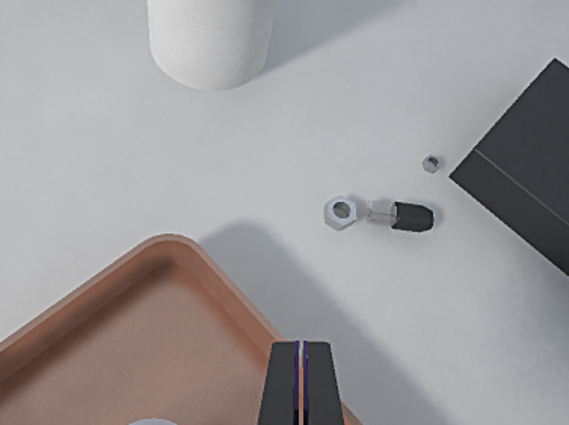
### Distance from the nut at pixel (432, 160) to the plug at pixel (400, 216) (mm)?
Roughly 56 mm in a straight line.

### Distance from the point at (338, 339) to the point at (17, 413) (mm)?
Roughly 141 mm in a straight line.

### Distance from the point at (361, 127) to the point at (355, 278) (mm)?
Roughly 99 mm in a straight line.

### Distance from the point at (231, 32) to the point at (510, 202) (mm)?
Roughly 182 mm in a straight line.

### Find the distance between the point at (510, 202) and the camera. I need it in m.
Roughly 0.285 m.

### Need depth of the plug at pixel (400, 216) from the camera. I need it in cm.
It's about 27.4 cm away.

